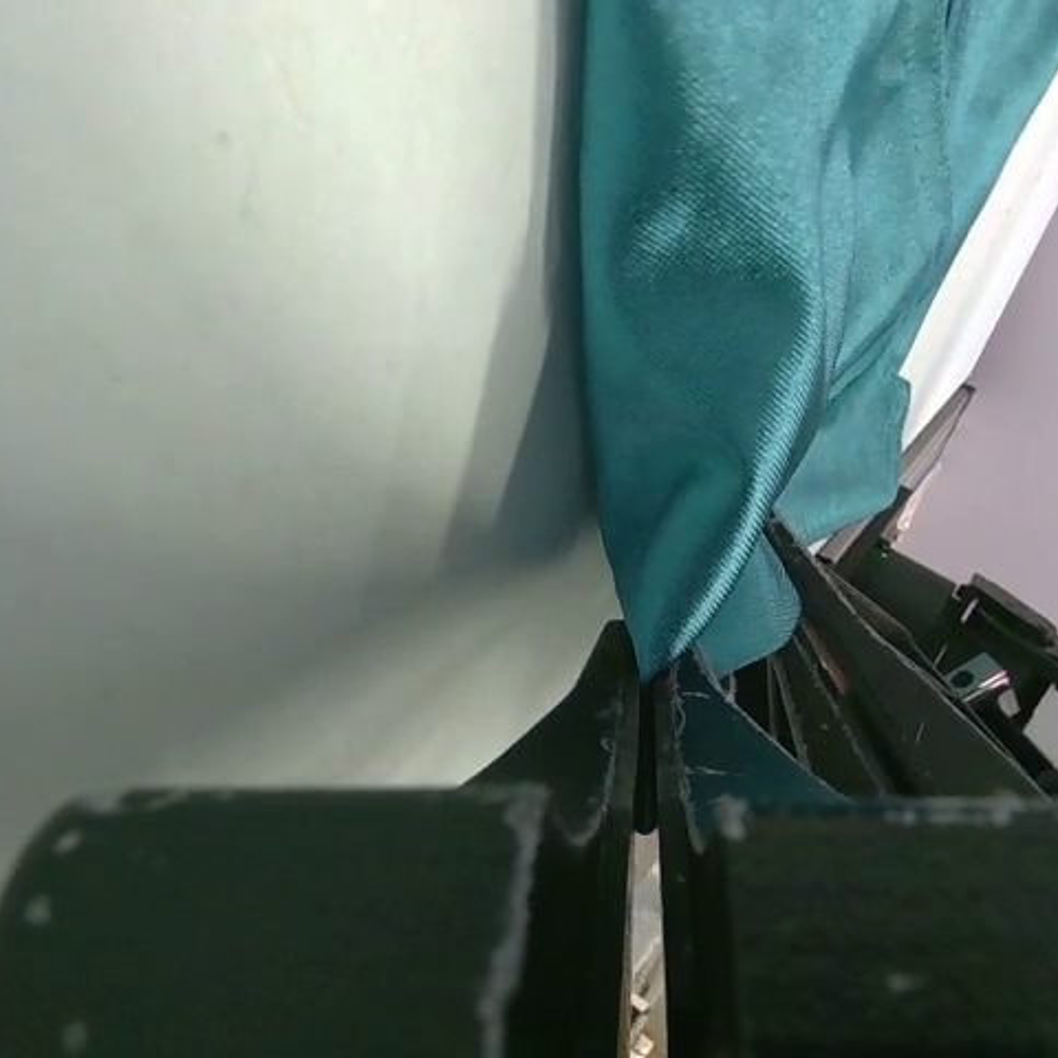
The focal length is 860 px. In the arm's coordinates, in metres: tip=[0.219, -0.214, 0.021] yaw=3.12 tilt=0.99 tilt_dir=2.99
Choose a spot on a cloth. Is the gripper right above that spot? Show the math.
Cloth: pixel (794, 159)
Where the gripper would land: (545, 577)
Gap right in the picture ≈ 0.040 m
Gap up in the picture ≈ 0.068 m
Picture right, in the arm's axes = (cos(yaw), sin(yaw)) = (cos(3.12), sin(3.12)) = (-1.000, 0.022)
Picture up, in the arm's axes = (-sin(yaw), cos(yaw)) = (-0.022, -1.000)
Move = gap right × picture right + gap up × picture up = 0.040 × (-1.000, 0.022) + 0.068 × (-0.022, -1.000) = (-0.041, -0.067) m
Target = tip + move = (0.219, -0.214) + (-0.041, -0.067) = (0.178, -0.281) m
Distance to move = √((-0.041)² + (-0.067)²) = 0.079 m
Lined up (within 0.02 m)? 0.079 ≥ 0.02, so no
